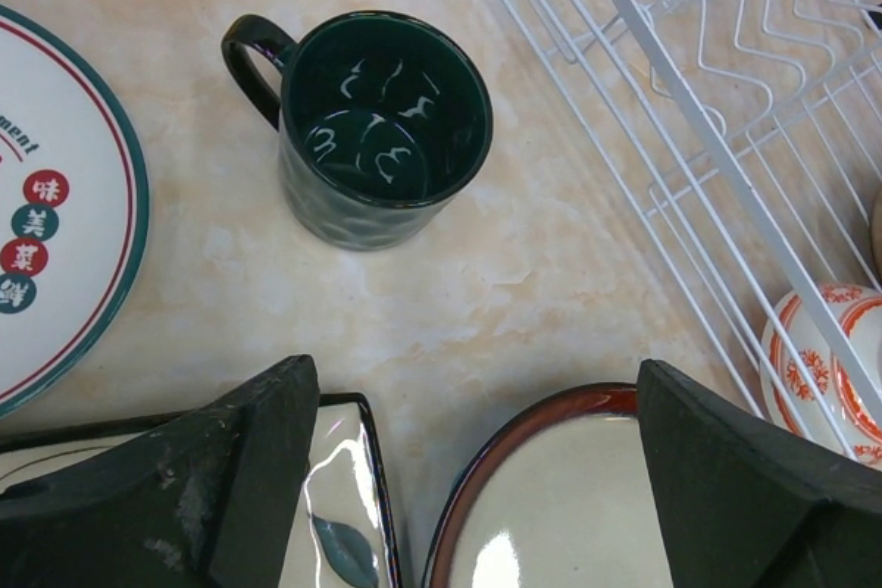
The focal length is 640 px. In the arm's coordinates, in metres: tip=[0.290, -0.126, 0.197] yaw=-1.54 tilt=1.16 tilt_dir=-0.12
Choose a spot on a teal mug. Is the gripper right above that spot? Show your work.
Teal mug: at (377, 113)
Going straight down, the gripper lands at: (357, 419)
Error right in the picture ≈ 0.001 m
Error up in the picture ≈ 0.159 m
Picture right, in the arm's axes = (cos(yaw), sin(yaw)) = (cos(-1.54), sin(-1.54)) = (0.031, -1.000)
Picture up, in the arm's axes = (-sin(yaw), cos(yaw)) = (1.000, 0.031)
Move = error right × picture right + error up × picture up = 0.001 × (0.031, -1.000) + 0.159 × (1.000, 0.031) = (0.159, 0.004) m
New position = tip + move = (0.290, -0.126) + (0.159, 0.004) = (0.449, -0.122) m
Distance to move = √(0.159² + 0.004²) = 0.159 m
Lined up (within 0.02 m)? 0.159 ≥ 0.02, so no
